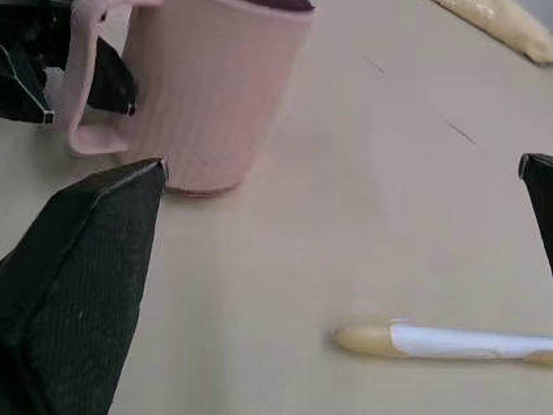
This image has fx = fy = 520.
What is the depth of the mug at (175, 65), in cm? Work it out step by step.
Real span ~ 8.9 cm
Endpoints: (71, 26), (276, 103)
Apparent span = sqrt((276 - 71)**2 + (103 - 26)**2) = 219 px
Distance from the camera = focal length * real span / apparent span = 520 * 8.9 / 219 = 21.1 cm
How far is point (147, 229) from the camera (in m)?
0.094
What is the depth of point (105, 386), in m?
0.072
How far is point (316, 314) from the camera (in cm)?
21.6
